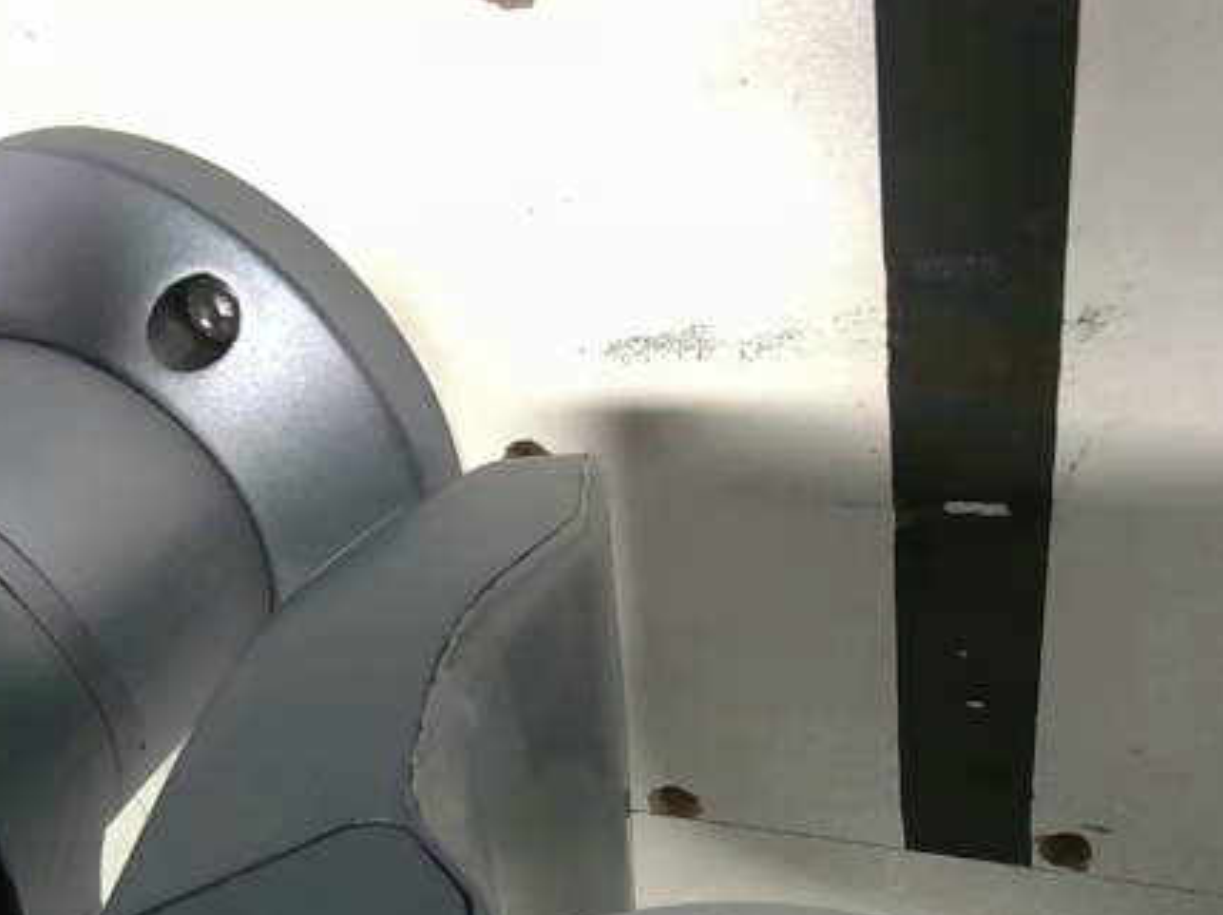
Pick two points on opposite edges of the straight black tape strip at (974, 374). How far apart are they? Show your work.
Actual size ≈ 2.0 cm
Edge pixels: (888, 374), (1059, 374)
Size in pixels = 1059 - 888 = 171 px
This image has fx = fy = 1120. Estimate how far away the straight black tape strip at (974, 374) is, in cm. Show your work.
Distance from the camera = focal length × actual size / size in pixels = 1120 × 2.0 / 171 = 13.1 cm
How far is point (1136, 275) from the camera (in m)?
0.12
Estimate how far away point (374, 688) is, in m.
0.09
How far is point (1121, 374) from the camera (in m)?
0.13
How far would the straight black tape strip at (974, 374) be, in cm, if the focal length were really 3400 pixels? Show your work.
Distance from the camera = focal length × actual size / size in pixels = 3400 × 2.0 / 171 = 39.8 cm
